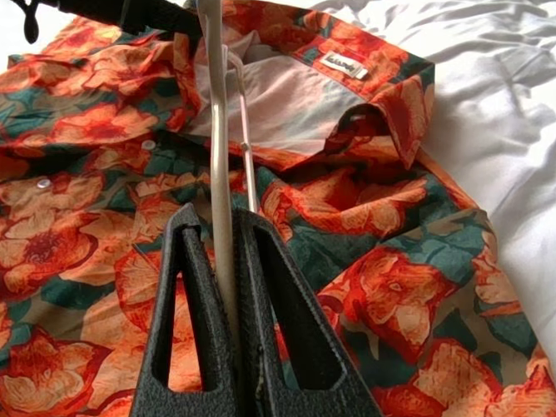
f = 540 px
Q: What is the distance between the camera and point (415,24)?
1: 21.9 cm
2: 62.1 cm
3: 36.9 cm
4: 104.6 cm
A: 2
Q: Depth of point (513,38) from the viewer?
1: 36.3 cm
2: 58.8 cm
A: 2
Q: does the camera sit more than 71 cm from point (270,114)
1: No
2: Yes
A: 1
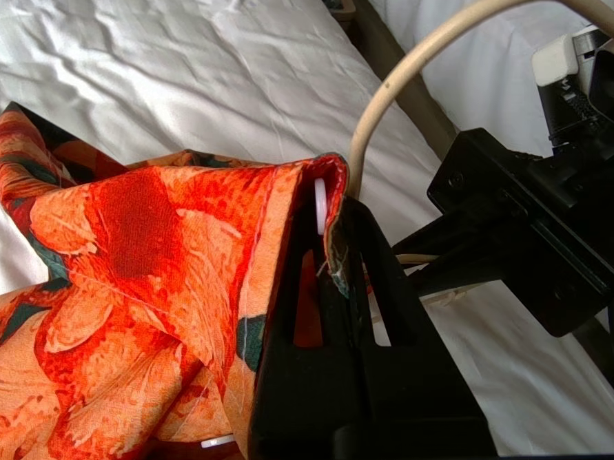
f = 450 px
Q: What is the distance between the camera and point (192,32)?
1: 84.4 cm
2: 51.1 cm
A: 2
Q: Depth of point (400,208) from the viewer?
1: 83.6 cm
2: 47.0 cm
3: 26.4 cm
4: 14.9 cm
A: 2
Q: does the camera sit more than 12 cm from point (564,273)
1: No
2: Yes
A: 2
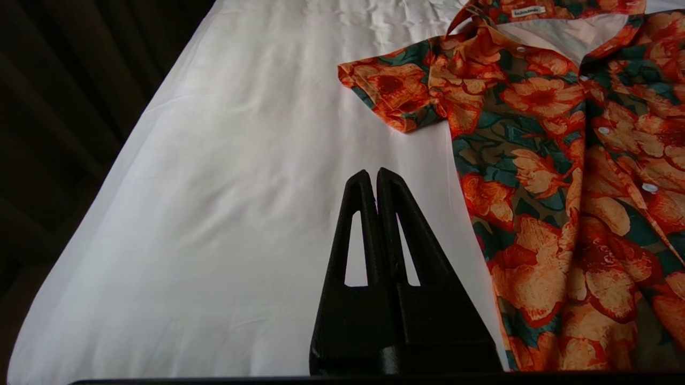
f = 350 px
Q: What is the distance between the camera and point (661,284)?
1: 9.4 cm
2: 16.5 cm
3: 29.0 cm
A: 3
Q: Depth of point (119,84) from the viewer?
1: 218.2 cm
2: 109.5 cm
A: 2
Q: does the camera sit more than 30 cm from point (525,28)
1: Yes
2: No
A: 1
